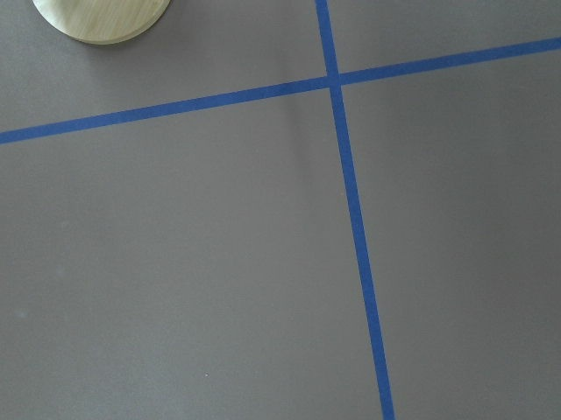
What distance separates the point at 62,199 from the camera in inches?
14.0
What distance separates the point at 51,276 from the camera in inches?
14.1
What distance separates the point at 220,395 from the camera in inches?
14.1
